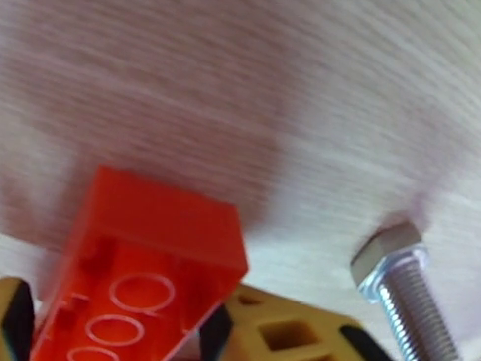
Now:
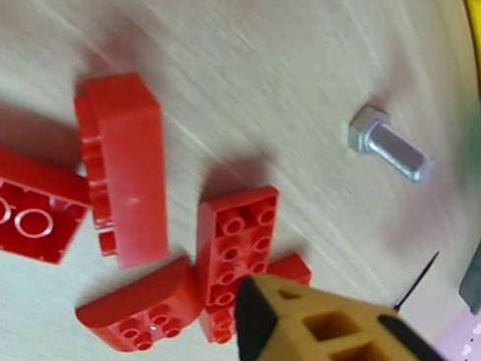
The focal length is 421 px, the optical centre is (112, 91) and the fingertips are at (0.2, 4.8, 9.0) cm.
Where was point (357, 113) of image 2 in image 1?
[367, 239]
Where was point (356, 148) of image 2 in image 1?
[359, 287]
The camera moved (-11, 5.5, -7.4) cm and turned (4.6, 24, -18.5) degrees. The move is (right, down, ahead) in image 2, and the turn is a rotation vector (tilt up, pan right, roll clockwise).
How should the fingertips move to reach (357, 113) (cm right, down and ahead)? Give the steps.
Same point in image 1: (367, 239)
Lens distortion: small
Without the rotation = (367, 239) rotated by (-4.6, -24, 18.5) degrees = (115, 298)
Parallax in x = 115 - 357 = -242 px
Pixels from centre = 115 - 112 = 3 px
Depth = (focal length · move right - pixels from centre · move ahead) / parallax = (421 · (-11) - 3 · (-7.4)) / (-242) = (-4631 - (-22.2)) / (-242) = -4608.8 / (-242) = 19.0 cm
Right of the camera ≈ 12.8 cm
Down from the camera ≈ 1.1 cm
From the fingertips = (right, down, depth) - fingertips = (12.8, 1.1, 19.0) - (0.2, 4.8, 9.0) = (12.6, -3.7, 10.0) cm
Between the fingers? no
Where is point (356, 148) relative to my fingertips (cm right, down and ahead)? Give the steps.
Same point in image 1: (359, 287)
Lens distortion: small
Without the rotation = (359, 287) rotated by (-4.6, -24, 18.5) degrees = (96, 343)
Parallax in x = 96 - 356 = -260 px
Pixels from centre = 96 - 112 = -16 px
Depth = (focal length · move right - pixels from centre · move ahead) / parallax = (421 · (-11) - (-16) · (-7.4)) / (-260) = (-4631 - 118.4) / (-260) = -4749.4 / (-260) = 18.3 cm
Right of the camera ≈ 12.3 cm
Down from the camera ≈ 2.8 cm
From the fingertips = (right, down, depth) - fingertips = (12.3, 2.8, 18.3) - (0.2, 4.8, 9.0) = (12.1, -2.0, 9.3) cm
Between the fingers? no
